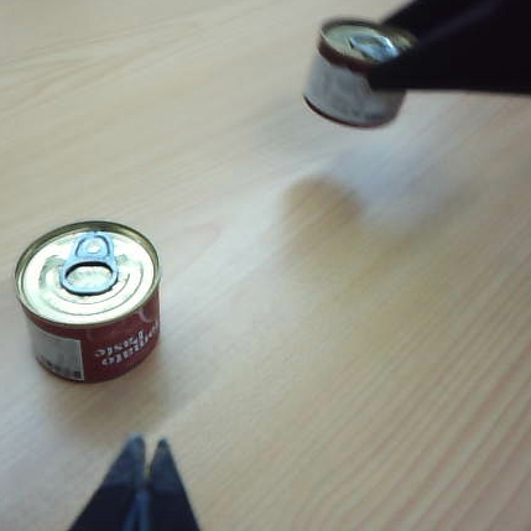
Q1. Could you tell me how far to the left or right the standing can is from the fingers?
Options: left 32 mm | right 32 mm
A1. left 32 mm

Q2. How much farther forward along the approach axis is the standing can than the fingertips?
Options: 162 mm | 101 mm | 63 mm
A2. 101 mm

